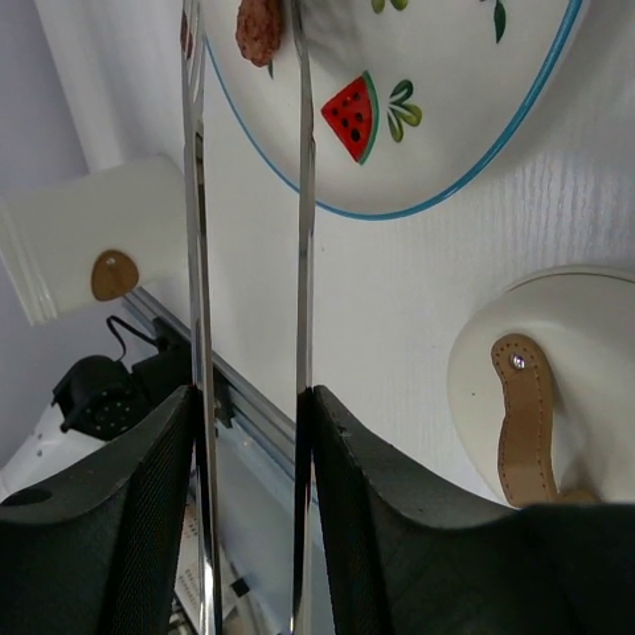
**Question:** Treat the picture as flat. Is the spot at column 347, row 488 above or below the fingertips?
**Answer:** below

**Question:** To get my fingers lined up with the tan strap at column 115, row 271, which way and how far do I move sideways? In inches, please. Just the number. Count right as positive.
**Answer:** -4.5

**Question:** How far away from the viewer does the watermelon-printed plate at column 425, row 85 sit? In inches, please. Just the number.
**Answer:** 7.0

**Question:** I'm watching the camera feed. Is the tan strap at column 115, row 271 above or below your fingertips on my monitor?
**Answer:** above

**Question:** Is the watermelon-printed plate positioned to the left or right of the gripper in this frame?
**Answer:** right

